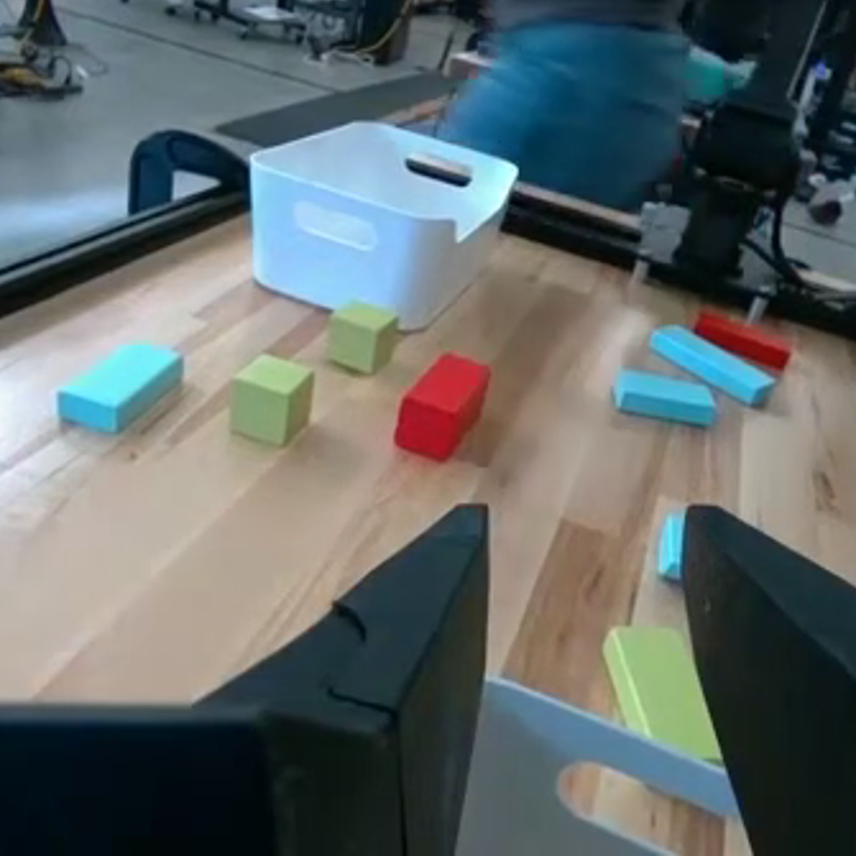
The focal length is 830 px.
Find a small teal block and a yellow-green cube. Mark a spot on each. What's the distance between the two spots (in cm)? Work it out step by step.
Small teal block: at (113, 394), depth ≈ 37.5 cm
Yellow-green cube: at (272, 397), depth ≈ 38.4 cm
Gap in the image plane ≈ 7.0 cm
Depth gap = 38.4 - 37.5 = 0.9 cm
Straight-line distance = sqrt(gap in the image plane^2 + depth gap^2) = sqrt(7.0^2 + 0.9^2) = 7.1 cm
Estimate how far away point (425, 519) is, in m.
0.367
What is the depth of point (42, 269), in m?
0.456
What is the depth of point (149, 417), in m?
0.387
